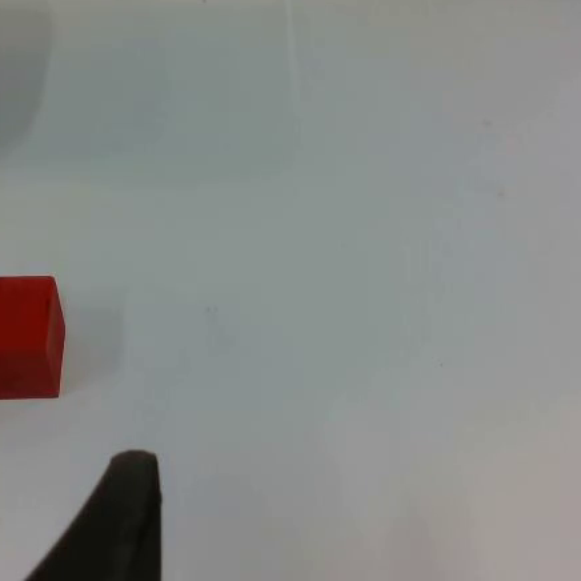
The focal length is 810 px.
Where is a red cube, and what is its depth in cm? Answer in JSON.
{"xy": [7, 335], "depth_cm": 40.6}
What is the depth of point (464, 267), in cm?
50.0
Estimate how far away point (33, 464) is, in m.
0.42
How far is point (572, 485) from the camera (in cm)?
40.6
